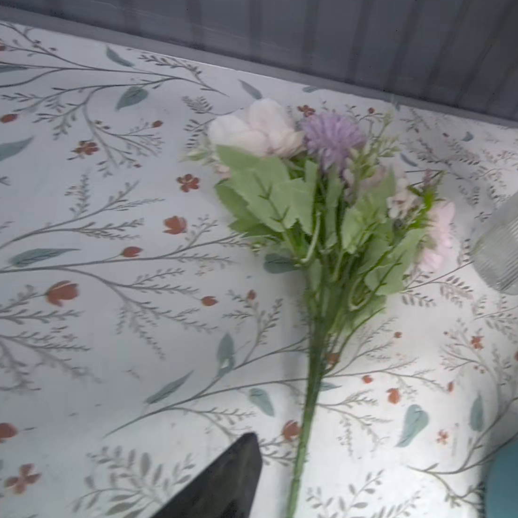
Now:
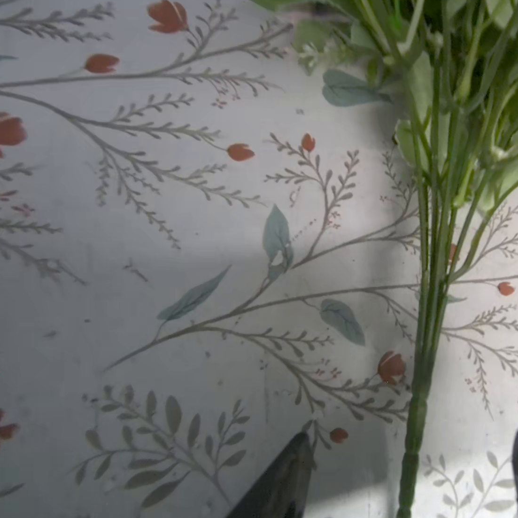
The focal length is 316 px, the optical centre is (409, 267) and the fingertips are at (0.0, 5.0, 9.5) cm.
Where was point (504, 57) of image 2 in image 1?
[352, 265]
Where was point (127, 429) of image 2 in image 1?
[113, 474]
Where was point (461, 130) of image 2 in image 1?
[333, 297]
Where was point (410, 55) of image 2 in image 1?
[308, 262]
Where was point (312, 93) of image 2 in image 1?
[257, 266]
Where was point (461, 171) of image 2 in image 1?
[332, 316]
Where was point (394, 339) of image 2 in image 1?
[294, 412]
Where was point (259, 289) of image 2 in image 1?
[211, 383]
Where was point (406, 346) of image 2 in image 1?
[301, 415]
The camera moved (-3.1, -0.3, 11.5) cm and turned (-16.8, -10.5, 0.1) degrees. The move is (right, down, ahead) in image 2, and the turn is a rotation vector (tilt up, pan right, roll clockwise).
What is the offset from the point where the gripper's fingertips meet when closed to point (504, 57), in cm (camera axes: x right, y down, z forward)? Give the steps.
In image 1: (352, 265)
Lens distortion: small, but non-square pixels can throw off triangulation
Depth ≈ 10.4 cm
Right of the camera ≈ 3.1 cm
Down from the camera ≈ -6.5 cm
Offset = (right, down, depth) - fingertips = (3.1, -6.5, 10.4) - (0.0, 5.0, 9.5) = (3.1, -11.5, 0.9) cm
Between the fingers? no
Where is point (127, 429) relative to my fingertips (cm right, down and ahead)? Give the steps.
In image 1: (113, 474)
Lens distortion: small
Corrected for the turn = (113, 474) rotated by (16.8, 10.5, -0.1) degrees = (233, 344)
Disparity in x = 233 - 127 = 106 px
Pixels from centre = 233 - 409 = -176 px
Depth = (focal length * move right - pixels from centre * move ahead) / disparity = (316 * (-3.1) - (-176) * 11.5) / 106 = (-979.6 - (-2024)) / 106 = 1044.4 / 106 = 9.9 cm
Right of the camera ≈ -8.9 cm
Down from the camera ≈ 4.7 cm
Offset = (right, down, depth) - fingertips = (-8.9, 4.7, 9.9) - (0.0, 5.0, 9.5) = (-8.9, -0.3, 0.4) cm
Between the fingers? no
